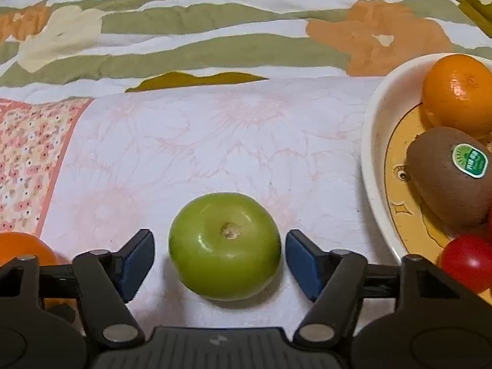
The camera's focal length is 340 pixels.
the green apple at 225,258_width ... 51 millimetres
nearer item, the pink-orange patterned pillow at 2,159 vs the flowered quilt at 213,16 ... The pink-orange patterned pillow
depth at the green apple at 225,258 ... 136 millimetres
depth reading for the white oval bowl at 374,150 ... 170 millimetres
